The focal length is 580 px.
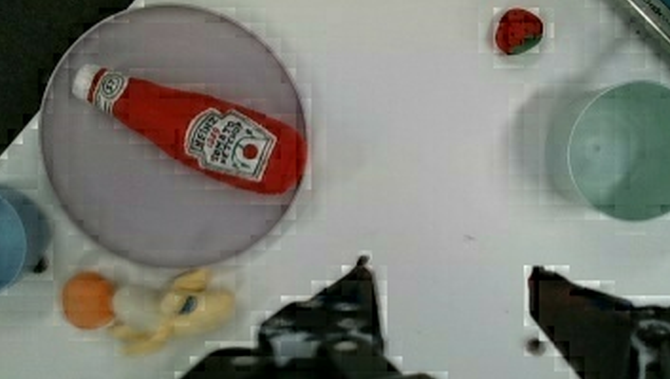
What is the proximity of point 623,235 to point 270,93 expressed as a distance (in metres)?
0.369

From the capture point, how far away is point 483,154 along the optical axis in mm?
572

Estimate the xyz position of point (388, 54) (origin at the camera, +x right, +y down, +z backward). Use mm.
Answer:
(52, -133, -572)

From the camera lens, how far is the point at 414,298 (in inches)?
22.47

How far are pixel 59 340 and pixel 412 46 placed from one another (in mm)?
447

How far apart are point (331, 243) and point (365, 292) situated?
0.431 metres

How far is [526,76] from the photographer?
0.572 metres

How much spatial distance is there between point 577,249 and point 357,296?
0.488 m

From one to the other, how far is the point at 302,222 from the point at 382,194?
0.083 m

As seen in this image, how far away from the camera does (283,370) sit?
108 mm

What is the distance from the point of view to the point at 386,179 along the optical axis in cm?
57.1

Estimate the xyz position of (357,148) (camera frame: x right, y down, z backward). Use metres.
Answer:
(0.022, -0.040, -0.571)

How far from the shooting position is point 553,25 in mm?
573

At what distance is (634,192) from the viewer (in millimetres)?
553

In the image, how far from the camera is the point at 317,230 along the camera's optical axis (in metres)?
0.572

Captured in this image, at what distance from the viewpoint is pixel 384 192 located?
22.49 inches

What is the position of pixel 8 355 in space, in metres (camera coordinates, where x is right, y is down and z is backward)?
(-0.316, 0.161, -0.575)

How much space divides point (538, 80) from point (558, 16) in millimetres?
67
